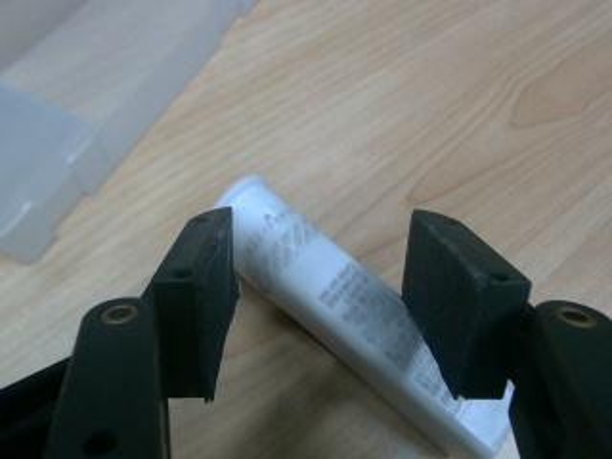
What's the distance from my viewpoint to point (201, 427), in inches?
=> 4.3 inches
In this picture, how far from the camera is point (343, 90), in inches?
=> 6.7 inches
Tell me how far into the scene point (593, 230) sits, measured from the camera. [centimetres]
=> 14.8 centimetres
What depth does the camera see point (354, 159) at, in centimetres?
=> 15.4 centimetres
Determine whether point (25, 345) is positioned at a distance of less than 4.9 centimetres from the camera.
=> No
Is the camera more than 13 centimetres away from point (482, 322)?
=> No
